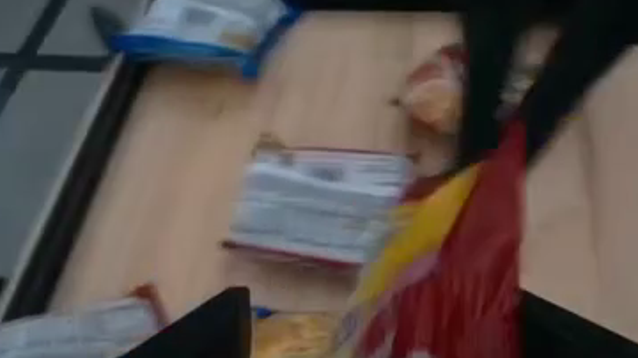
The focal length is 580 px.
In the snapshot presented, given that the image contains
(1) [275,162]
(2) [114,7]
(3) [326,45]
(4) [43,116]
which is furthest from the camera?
(2) [114,7]

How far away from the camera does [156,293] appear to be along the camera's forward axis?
41.7cm

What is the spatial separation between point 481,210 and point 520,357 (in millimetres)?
26

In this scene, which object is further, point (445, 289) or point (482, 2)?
point (482, 2)

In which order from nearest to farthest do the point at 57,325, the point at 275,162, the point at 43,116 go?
the point at 57,325 → the point at 275,162 → the point at 43,116

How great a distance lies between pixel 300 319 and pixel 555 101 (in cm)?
26.1

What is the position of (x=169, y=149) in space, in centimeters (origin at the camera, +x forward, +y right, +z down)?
(49.7, -12.8, -2.4)

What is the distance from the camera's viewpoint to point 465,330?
0.318 ft

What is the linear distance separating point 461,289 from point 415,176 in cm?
35.4

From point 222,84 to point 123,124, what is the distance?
9.6 centimetres

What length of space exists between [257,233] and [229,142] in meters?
0.125

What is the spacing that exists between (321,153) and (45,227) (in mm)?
222

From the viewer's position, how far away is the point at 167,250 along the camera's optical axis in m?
0.438

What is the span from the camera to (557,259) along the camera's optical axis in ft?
1.305

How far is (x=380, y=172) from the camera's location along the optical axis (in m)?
0.418

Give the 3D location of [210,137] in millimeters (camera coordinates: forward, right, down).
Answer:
(501, -94, -35)

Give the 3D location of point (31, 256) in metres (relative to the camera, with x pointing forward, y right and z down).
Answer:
(0.430, -0.216, 0.058)

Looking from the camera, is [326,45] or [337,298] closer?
[337,298]

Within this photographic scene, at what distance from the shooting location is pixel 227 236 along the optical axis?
0.397 m

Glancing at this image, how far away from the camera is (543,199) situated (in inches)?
16.86

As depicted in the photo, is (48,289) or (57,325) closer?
(57,325)

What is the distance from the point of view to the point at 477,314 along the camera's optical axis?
0.097 meters

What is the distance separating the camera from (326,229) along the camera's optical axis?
0.392m
